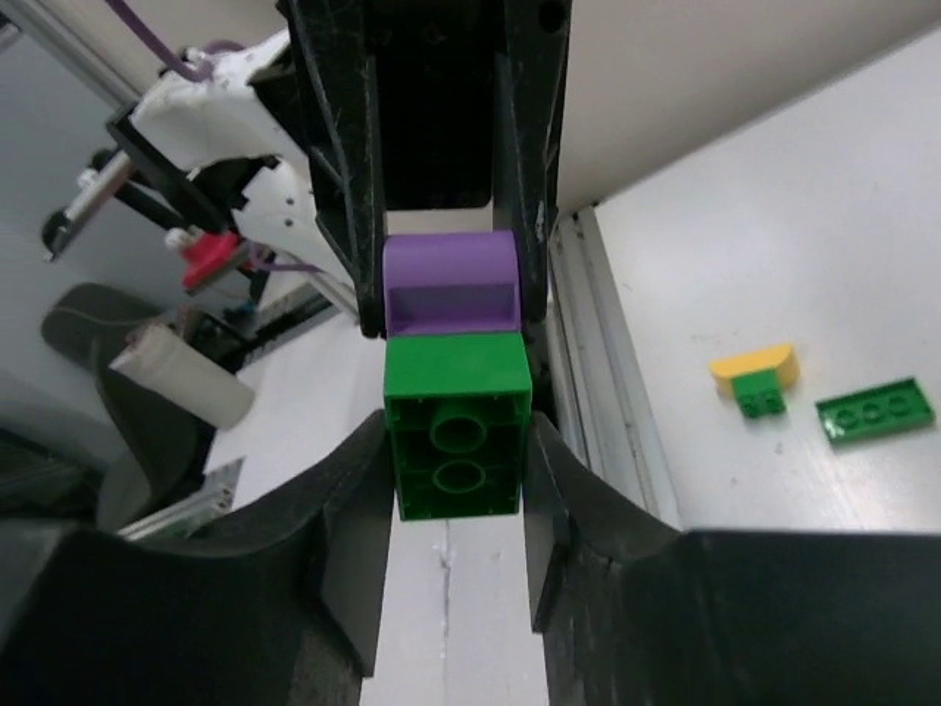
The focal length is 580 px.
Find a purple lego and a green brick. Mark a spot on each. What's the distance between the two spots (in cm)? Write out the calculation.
Purple lego: at (452, 283), depth ≈ 13.3 cm
Green brick: at (459, 390), depth ≈ 12.2 cm
Difference in the image plane ≈ 2.4 cm
Depth difference = 13.3 - 12.2 = 1.1 cm
Distance = sqrt(difference in the image plane^2 + depth difference^2) = sqrt(2.4^2 + 1.1^2) = 2.6 cm
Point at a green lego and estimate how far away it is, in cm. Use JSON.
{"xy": [893, 408], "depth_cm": 39.0}
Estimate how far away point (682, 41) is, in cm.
64.6
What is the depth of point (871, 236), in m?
0.484
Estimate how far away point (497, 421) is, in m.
0.128
